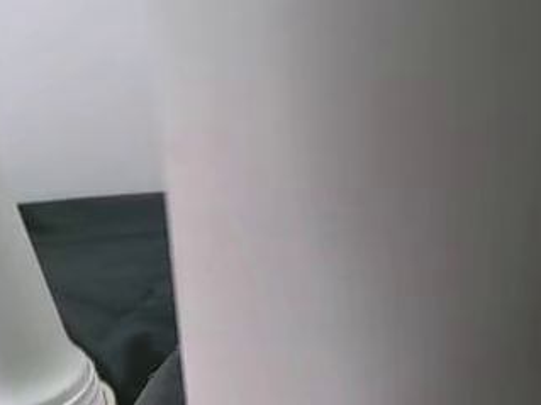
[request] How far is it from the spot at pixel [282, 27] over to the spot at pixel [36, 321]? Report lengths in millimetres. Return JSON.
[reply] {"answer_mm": 259}
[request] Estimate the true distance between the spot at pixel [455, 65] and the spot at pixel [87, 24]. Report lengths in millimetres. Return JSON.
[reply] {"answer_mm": 616}
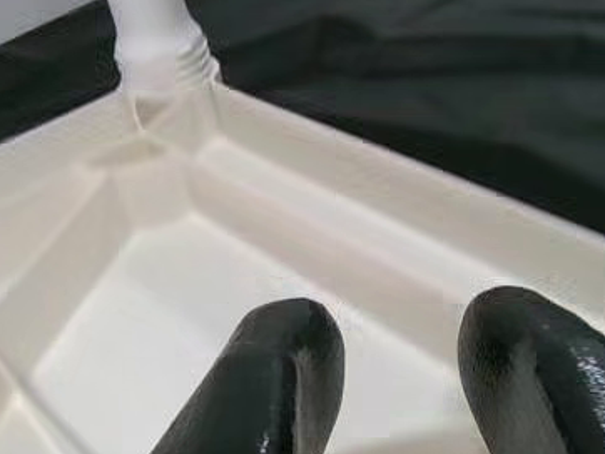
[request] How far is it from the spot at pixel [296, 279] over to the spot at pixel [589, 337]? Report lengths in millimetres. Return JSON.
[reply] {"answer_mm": 203}
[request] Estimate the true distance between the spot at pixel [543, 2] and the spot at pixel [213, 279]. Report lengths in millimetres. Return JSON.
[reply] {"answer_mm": 349}
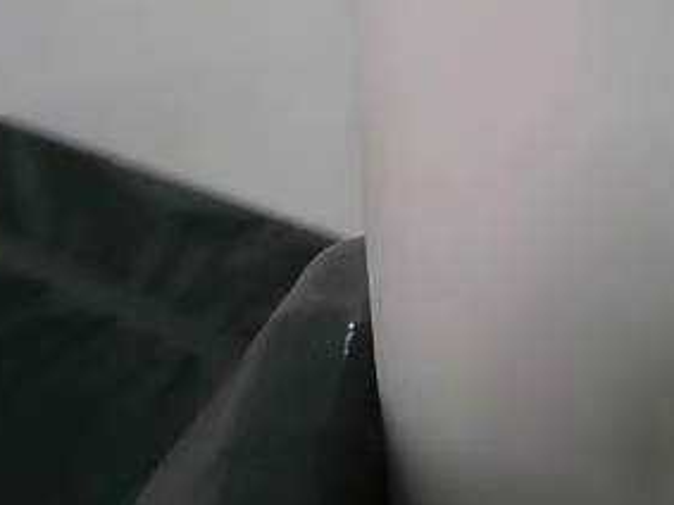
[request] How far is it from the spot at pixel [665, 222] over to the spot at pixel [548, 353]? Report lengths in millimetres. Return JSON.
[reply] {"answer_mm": 11}
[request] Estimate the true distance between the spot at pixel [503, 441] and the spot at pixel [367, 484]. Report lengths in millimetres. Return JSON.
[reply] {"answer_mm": 10}
